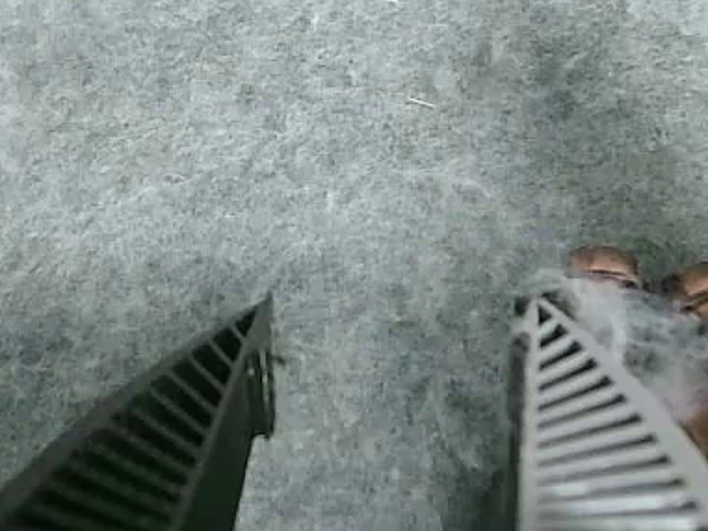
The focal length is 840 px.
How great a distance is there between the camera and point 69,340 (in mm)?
206

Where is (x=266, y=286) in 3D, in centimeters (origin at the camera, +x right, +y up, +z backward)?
(-2.2, -0.5, -21.0)

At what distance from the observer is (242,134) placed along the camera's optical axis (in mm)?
228

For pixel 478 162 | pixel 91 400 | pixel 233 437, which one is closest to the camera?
pixel 233 437

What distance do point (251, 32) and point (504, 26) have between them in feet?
0.24

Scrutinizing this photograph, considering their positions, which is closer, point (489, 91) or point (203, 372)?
point (203, 372)

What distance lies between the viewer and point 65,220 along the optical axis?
21.9 centimetres

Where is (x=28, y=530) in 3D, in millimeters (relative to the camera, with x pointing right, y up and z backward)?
(-33, -27, -87)

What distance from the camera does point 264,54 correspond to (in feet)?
0.78

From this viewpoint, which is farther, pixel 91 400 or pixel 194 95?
pixel 194 95

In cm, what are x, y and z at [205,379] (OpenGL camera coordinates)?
(-2.0, -1.5, -11.3)

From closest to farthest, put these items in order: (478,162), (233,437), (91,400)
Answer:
1. (233,437)
2. (91,400)
3. (478,162)

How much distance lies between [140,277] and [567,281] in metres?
0.11

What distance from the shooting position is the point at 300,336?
0.672 feet

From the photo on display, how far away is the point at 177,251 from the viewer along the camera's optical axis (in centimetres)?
21.5

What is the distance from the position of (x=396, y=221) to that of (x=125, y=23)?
10.5 centimetres

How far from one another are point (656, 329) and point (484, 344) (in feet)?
0.13

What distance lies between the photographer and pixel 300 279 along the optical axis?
211 mm

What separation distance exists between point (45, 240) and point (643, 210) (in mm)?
154

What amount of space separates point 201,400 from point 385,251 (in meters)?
0.11

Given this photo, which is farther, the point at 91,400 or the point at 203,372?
the point at 91,400

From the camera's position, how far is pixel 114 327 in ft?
0.68

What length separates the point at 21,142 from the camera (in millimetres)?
229
